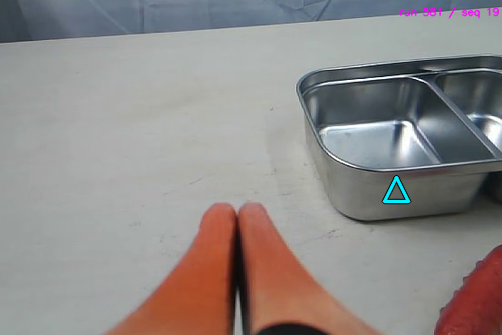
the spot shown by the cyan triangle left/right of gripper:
right
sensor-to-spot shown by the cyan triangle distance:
31.0 cm
